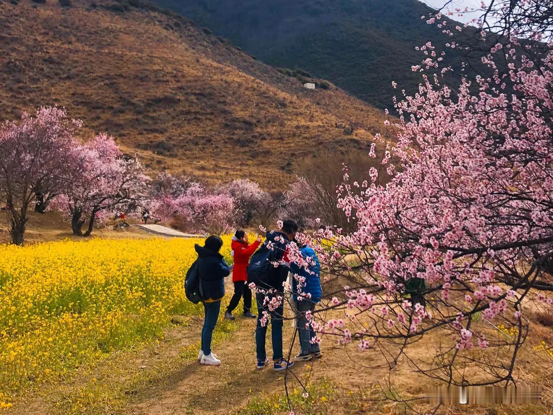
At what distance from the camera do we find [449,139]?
513 centimetres

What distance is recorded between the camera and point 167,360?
6480 mm

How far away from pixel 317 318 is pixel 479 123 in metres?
2.72

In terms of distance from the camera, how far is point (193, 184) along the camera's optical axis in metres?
35.1

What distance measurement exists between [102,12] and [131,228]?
6244cm

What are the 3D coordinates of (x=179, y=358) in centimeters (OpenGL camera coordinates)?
(-150, -234, -656)

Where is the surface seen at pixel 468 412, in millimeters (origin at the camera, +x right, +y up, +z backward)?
(1920, -2045, -4219)

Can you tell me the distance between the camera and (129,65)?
60.7 meters

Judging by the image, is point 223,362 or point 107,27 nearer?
point 223,362

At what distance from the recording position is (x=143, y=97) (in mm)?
55281

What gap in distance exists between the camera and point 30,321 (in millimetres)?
7812

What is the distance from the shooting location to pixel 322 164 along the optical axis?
18.8 metres

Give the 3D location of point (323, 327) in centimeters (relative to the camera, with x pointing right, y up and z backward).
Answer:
(34, -88, -310)

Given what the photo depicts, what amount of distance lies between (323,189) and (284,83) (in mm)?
63903

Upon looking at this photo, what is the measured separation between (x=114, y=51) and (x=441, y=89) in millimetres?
66731

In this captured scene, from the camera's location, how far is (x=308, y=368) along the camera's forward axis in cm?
592

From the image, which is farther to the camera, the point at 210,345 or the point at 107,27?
the point at 107,27

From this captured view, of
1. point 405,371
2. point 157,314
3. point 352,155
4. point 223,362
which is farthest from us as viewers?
point 352,155

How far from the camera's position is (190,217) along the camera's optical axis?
100ft

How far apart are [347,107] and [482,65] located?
6501 cm

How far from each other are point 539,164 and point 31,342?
23.2 ft

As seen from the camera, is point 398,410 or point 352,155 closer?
point 398,410

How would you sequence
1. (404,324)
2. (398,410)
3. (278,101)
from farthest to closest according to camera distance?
(278,101) > (398,410) > (404,324)
